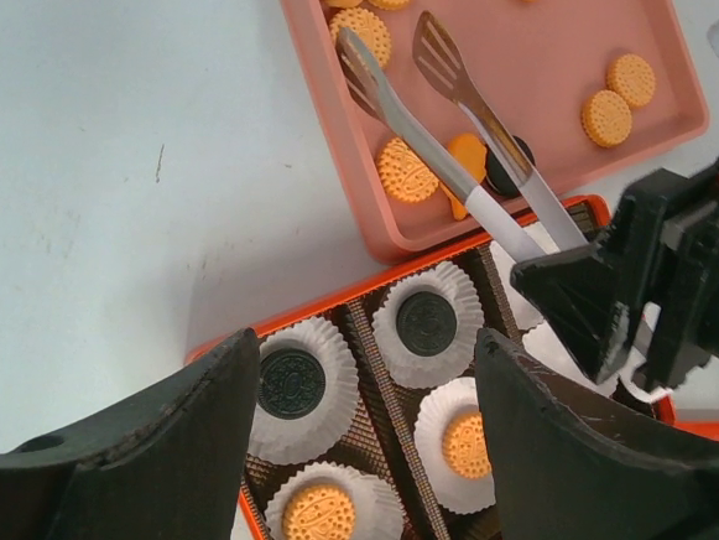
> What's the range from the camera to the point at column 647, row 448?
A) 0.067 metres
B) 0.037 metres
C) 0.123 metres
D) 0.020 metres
A) 0.067 metres
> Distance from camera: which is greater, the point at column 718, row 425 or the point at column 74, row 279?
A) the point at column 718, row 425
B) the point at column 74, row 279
A) the point at column 718, row 425
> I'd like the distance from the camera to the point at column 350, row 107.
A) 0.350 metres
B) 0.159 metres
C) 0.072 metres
A) 0.350 metres
